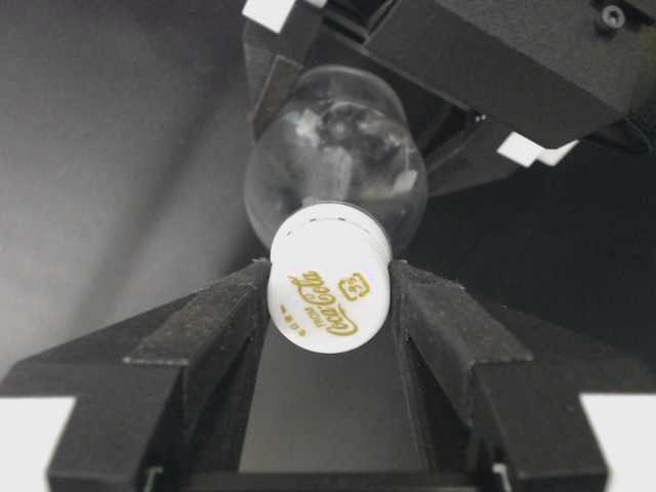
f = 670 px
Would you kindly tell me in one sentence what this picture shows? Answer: It shows a close-up, top-end view of a clear bottle with a white cap between the black fingers of a gripper, against a dark background.
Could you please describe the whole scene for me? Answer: A black robotic gripper reaches in from the bottom of the view, with a clear plastic bottle with a white cap positioned between its fingers. The cap carries gold lettering, and more black mechanical parts with small white patches are seen behind the bottle. The surface in the background is dark grey.
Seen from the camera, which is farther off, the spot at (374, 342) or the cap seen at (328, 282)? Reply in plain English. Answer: It would be the spot at (374, 342).
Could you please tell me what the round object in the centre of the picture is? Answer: A white bottle cap.
